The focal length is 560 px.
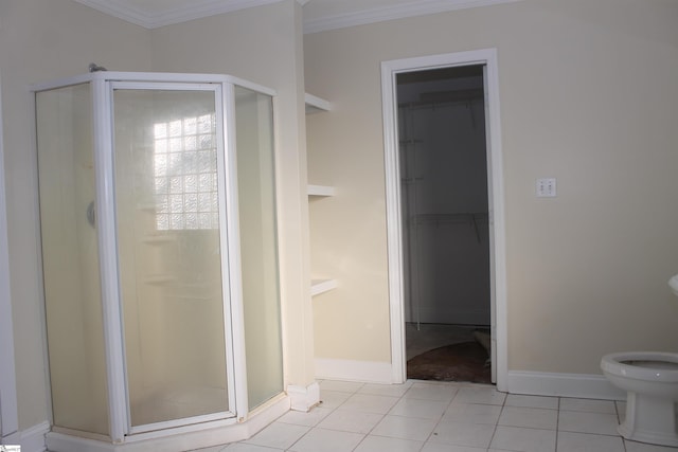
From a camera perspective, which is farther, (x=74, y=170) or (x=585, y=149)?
(x=585, y=149)

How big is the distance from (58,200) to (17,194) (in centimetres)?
18

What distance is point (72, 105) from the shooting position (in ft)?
8.70

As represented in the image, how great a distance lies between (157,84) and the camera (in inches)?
104

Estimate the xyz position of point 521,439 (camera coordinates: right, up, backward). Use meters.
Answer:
(0.86, -1.01, -2.65)

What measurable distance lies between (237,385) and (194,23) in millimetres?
2127

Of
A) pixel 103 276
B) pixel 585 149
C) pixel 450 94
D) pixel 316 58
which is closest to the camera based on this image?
pixel 103 276

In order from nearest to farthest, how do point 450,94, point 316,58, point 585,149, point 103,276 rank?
point 103,276
point 585,149
point 316,58
point 450,94

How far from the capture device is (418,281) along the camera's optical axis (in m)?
5.38

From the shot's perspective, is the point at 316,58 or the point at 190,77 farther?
the point at 316,58

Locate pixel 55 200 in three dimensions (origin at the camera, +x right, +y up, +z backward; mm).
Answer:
(-1366, 123, -2715)

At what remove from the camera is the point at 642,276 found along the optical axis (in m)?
3.07

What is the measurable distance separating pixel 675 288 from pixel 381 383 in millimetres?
1875

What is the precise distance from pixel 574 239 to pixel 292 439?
188 centimetres

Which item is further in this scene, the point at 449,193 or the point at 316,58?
the point at 449,193

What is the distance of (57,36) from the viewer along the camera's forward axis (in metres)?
2.85

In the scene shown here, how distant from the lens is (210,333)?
2.80 metres

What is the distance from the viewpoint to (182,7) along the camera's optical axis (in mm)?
3311

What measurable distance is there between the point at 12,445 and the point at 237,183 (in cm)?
157

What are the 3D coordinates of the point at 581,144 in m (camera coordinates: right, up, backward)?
(1.36, 0.46, -3.16)

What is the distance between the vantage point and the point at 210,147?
2.77 m

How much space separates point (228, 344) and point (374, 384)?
3.92ft

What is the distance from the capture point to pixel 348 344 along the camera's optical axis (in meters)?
3.72
